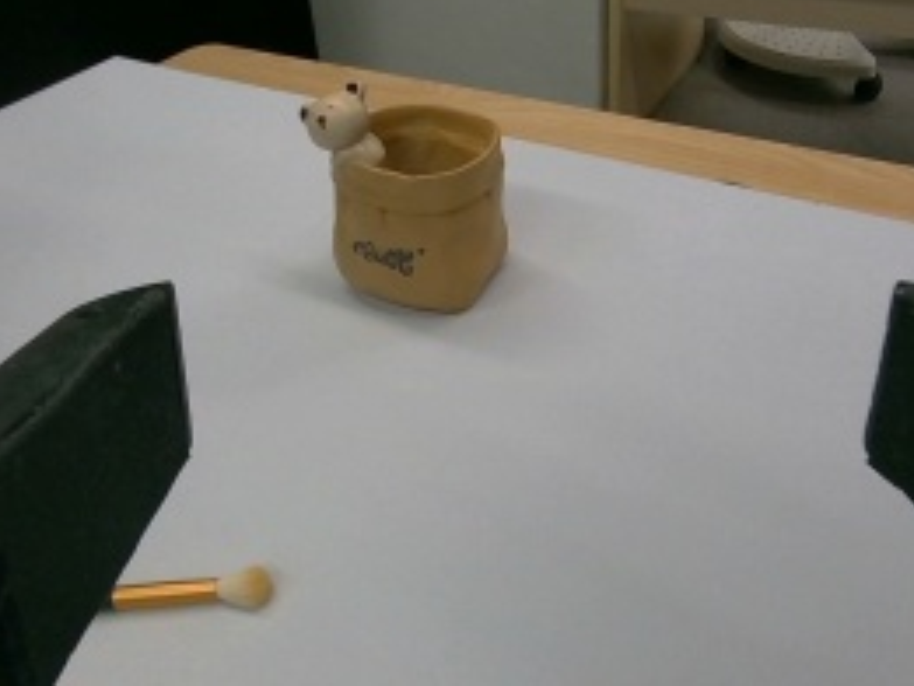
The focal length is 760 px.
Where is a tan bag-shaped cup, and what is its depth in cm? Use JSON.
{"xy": [418, 215], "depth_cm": 32.6}
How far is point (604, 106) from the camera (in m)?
1.646
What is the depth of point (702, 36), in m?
2.060
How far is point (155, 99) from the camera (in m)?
0.608
